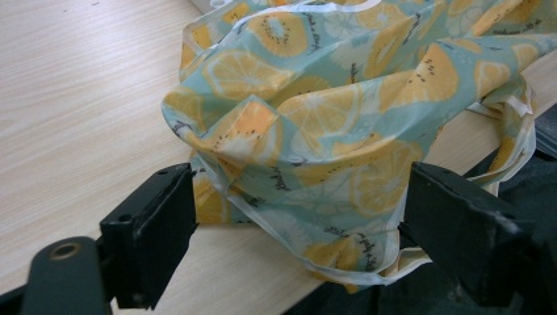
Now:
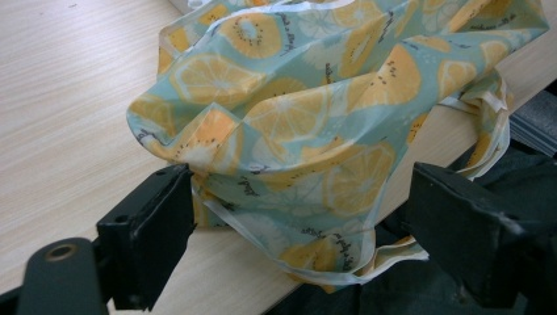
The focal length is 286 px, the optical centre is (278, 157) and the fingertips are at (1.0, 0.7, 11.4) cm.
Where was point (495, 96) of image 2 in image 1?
[520, 100]
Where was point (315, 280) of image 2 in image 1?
[339, 278]
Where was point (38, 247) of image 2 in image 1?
[43, 246]
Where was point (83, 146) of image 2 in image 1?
[106, 140]
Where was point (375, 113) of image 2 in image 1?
[415, 110]
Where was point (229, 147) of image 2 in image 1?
[269, 139]
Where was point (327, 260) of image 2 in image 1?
[350, 259]
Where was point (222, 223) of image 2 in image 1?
[245, 220]
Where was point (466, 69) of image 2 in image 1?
[501, 71]
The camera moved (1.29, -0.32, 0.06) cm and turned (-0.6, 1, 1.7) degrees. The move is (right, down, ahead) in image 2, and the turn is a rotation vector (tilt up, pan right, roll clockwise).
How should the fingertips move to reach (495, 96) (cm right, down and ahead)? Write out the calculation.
In image 1: (520, 100)
Lens distortion: small
Corrected for the turn = (520, 100) rotated by (0.6, -1, -1.7) degrees = (510, 91)
Parallax in x = 510 - 495 = 15 px
Pixels from centre = 510 - 278 = 232 px
Depth = (focal length * move right - pixels from centre * move ahead) / parallax = (286 * 1.29 - 232 * 0.06) / 15 = (368.94 - 13.92) / 15 = 355.02 / 15 = 23.7 cm
Right of the camera: about 18.2 cm
Down from the camera: about -5.1 cm
Offset = (right, down, depth) - fingertips = (18.2, -5.1, 23.7) - (1.0, 0.7, 11.4) = (17.2, -5.8, 12.3) cm
If I closed now, would that point be between the fingertips? no
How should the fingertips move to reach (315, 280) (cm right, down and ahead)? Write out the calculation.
In image 1: (339, 278)
Lens distortion: small
Corrected for the turn = (339, 278) rotated by (0.6, -1, -1.7) degrees = (337, 272)
Parallax in x = 337 - 315 = 22 px
Pixels from centre = 337 - 278 = 59 px
Depth = (focal length * move right - pixels from centre * move ahead) / parallax = (286 * 1.29 - 59 * 0.06) / 22 = (368.94 - 3.54) / 22 = 365.4 / 22 = 16.6 cm
Right of the camera = (x - centre x) * depth / focal length = (315 - 278) * 16.6 / 286 = 2.1 cm
Down from the camera = (y - centre y) * depth / focal length = (280 - 157) * 16.6 / 286 = 7.1 cm
Offset = (right, down, depth) - fingertips = (2.1, 7.1, 16.6) - (1.0, 0.7, 11.4) = (1.1, 6.4, 5.2) cm
If I closed now, would that point be between the fingertips? no
